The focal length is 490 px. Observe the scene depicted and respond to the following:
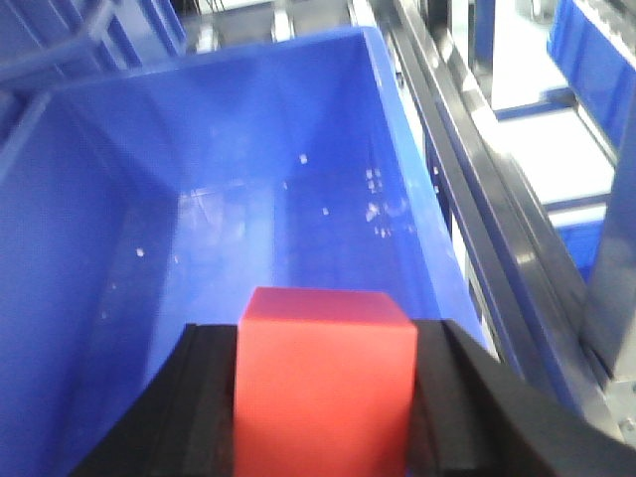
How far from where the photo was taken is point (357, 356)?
9.0 centimetres

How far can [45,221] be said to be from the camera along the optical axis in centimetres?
45.9

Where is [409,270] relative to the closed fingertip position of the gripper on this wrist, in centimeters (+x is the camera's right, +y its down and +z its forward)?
(8.0, 1.2, 30.9)

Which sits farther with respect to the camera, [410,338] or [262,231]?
[262,231]

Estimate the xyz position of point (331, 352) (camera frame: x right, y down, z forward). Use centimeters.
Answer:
(0.3, 2.4, 9.0)

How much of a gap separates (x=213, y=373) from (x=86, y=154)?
521mm

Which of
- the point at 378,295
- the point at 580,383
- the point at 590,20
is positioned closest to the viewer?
the point at 378,295

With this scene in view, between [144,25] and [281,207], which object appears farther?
[144,25]

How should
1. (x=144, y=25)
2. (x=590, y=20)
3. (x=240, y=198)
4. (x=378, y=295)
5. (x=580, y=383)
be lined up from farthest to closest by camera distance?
(x=590, y=20) → (x=144, y=25) → (x=240, y=198) → (x=580, y=383) → (x=378, y=295)

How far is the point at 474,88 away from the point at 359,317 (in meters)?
0.69

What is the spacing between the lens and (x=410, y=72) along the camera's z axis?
80.6 cm

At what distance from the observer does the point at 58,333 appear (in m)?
0.45

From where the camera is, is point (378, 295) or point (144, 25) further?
point (144, 25)

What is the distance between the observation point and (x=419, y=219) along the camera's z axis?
0.30 m

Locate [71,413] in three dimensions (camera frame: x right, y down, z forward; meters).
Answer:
(-0.219, 0.170, 0.442)

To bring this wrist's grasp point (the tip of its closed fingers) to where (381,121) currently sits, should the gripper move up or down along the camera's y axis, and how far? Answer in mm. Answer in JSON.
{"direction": "up", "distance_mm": 118}

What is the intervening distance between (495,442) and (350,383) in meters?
0.03

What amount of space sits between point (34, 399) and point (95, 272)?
0.15m

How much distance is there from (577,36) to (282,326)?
0.99m

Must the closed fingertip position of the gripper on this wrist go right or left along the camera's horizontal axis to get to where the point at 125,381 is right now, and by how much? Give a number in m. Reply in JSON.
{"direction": "left", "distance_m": 0.176}

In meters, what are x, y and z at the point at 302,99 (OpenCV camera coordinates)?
(-0.016, -0.135, 0.539)

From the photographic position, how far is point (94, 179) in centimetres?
55.5

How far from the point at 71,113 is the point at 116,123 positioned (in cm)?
4.5

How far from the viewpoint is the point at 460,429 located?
78 millimetres

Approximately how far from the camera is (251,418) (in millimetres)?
83

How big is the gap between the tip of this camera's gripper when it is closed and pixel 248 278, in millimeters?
402

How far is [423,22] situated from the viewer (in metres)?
0.87
